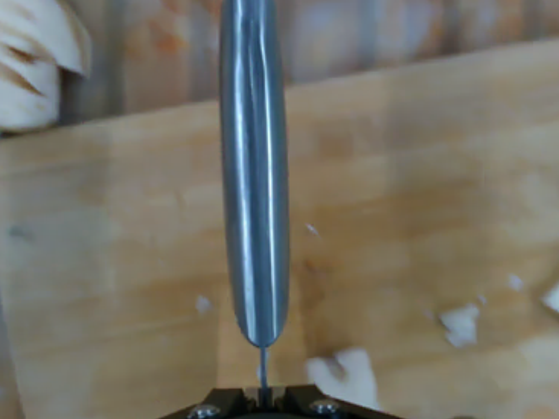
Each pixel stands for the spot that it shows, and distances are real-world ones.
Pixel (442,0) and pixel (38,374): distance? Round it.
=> 26 centimetres.
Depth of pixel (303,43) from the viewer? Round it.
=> 33 centimetres.
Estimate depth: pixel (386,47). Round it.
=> 34 centimetres.
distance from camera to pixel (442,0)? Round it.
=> 34 centimetres.
